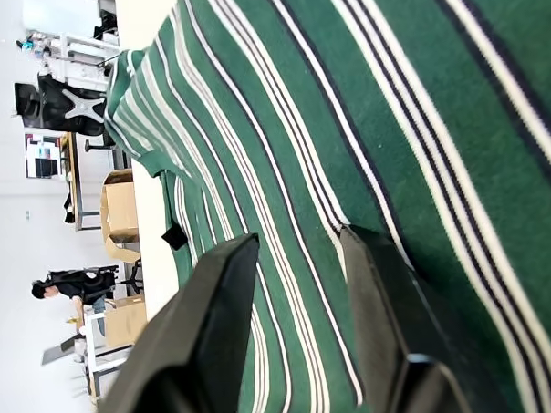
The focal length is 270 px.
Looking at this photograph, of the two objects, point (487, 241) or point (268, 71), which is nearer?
point (487, 241)

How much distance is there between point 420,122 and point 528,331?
60 mm

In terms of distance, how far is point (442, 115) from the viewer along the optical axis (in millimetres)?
73

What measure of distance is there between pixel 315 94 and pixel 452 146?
0.165ft

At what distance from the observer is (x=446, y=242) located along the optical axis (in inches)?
2.96

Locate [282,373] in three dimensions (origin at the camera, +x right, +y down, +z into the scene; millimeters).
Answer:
(4, 92, 147)

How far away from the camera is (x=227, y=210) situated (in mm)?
176

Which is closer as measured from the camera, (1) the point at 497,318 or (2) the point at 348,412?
(1) the point at 497,318

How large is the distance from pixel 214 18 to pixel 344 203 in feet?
0.334

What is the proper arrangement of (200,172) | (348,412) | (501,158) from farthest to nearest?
(200,172)
(348,412)
(501,158)

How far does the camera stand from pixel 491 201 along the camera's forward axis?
6.7cm

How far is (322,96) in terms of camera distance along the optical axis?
100 millimetres

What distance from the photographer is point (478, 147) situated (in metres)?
0.068

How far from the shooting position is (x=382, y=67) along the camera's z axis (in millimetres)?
83

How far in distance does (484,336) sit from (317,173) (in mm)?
72

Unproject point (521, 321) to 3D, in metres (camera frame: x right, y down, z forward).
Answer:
(0.061, 0.028, 0.064)

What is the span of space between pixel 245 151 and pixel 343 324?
0.307 feet

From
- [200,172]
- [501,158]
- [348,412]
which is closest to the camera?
[501,158]

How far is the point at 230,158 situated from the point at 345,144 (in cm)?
8.0

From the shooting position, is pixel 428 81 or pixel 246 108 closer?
pixel 428 81

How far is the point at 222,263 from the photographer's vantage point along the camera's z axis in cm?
6.9

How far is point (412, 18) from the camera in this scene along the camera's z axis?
2.97 inches

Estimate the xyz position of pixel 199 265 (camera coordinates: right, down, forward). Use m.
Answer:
(-0.019, 0.015, 0.070)
